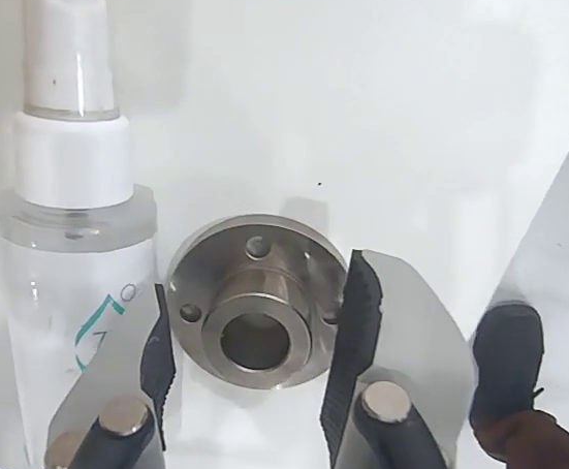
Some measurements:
the point at (x=4, y=168) depth value = 14 cm
camera range to the metal flange at (x=248, y=301) = 12 cm
depth of the point at (x=436, y=148) = 13 cm
larger camera distance the point at (x=284, y=451) or the point at (x=201, y=165) = The point at (x=284, y=451)
distance camera to the point at (x=454, y=130) = 13 cm
the point at (x=241, y=206) camera depth = 14 cm
the point at (x=454, y=130) to the metal flange at (x=248, y=301) straight line = 7 cm
depth at the point at (x=185, y=420) = 17 cm
